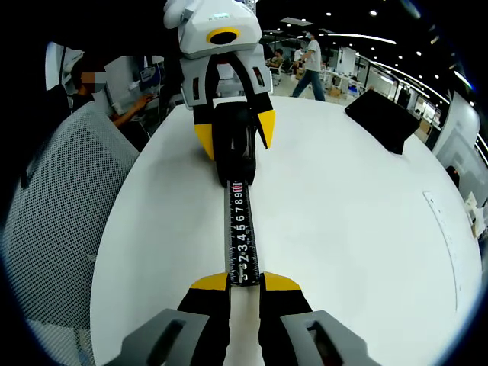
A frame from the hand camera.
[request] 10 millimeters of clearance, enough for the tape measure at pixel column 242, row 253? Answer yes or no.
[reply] no
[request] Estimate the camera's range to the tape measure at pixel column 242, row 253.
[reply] In camera coordinates, the tape measure at pixel column 242, row 253 has a depth of 0.131 meters.
